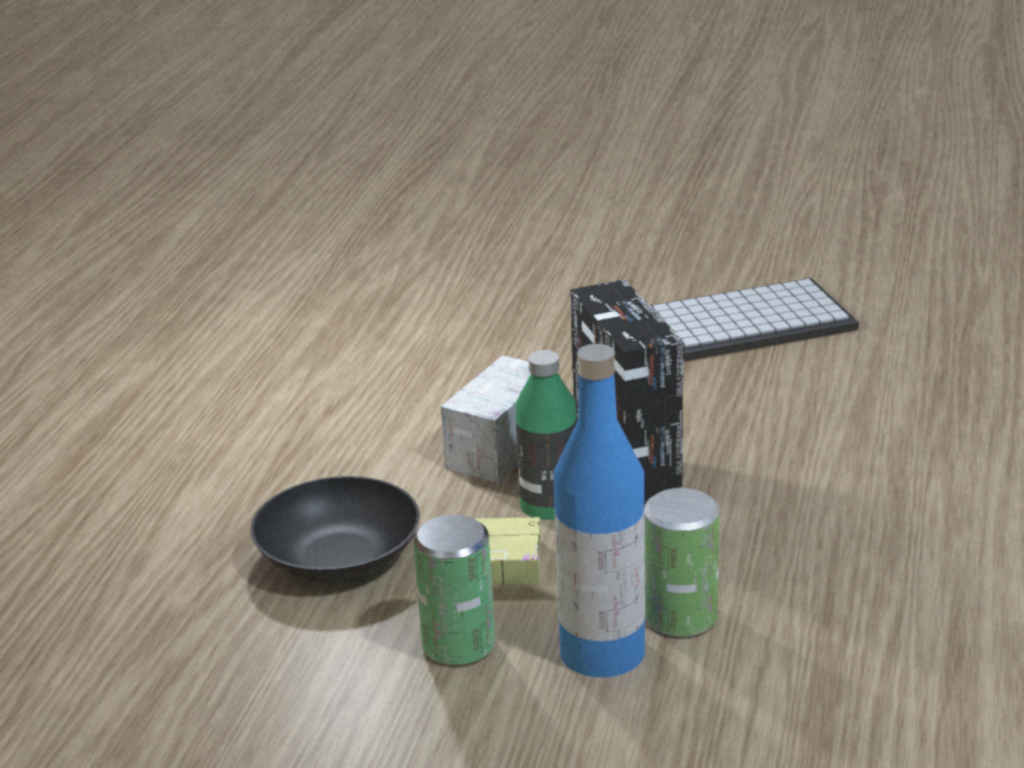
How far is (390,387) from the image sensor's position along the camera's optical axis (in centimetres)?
201.0

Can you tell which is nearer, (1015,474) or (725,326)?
(1015,474)

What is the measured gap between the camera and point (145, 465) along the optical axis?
188.0cm

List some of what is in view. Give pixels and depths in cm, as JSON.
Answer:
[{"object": "can", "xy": [454, 589], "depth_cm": 150.7}]

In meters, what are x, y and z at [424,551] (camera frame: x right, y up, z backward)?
(-0.075, -0.144, -1.500)

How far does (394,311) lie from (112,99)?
0.996m

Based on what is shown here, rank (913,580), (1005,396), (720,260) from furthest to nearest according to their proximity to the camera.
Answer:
(720,260), (1005,396), (913,580)

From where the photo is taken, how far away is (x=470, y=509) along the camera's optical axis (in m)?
1.776

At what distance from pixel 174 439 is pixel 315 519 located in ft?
0.849

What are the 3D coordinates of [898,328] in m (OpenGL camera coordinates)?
(0.460, 0.066, -2.085)

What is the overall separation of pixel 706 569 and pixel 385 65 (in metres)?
1.699

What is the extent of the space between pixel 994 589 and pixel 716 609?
0.868ft

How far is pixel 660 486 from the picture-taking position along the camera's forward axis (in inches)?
67.38

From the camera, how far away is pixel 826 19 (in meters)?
3.156

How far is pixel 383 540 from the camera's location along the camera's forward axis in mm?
1723

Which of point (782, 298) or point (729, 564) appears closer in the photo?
point (729, 564)

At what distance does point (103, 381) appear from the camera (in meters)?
2.052

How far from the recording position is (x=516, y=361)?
1889mm
